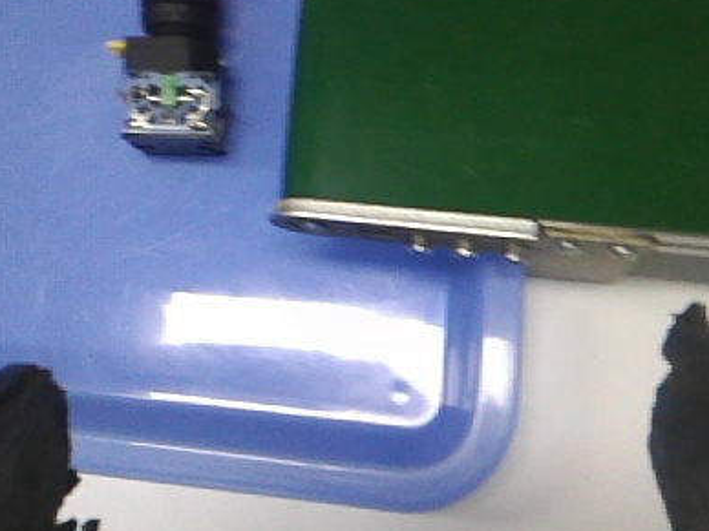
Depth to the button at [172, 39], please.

~309 millimeters

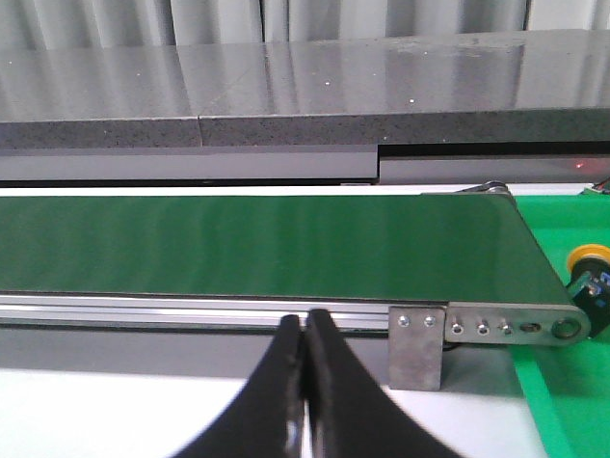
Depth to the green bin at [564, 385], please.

~302 millimeters

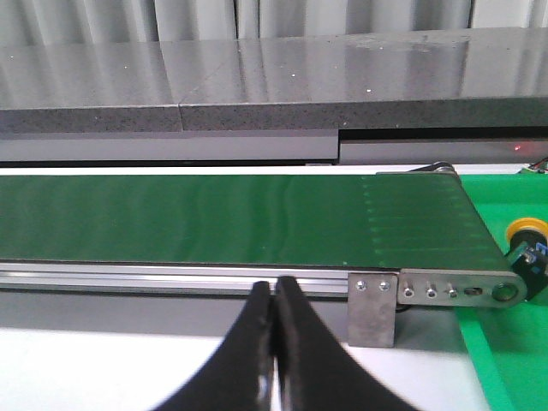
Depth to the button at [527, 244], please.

~339 millimeters

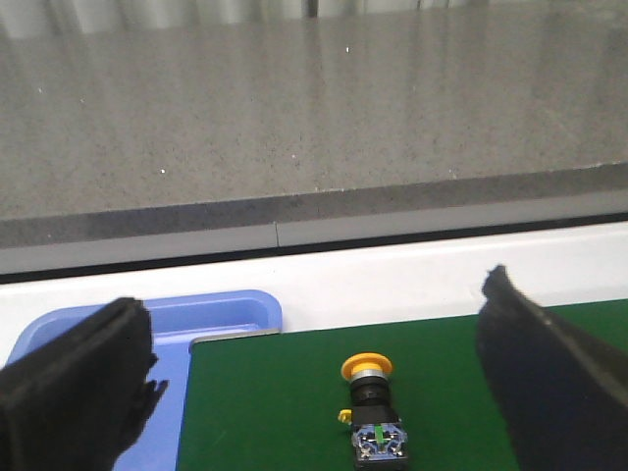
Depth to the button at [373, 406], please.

~324 millimeters

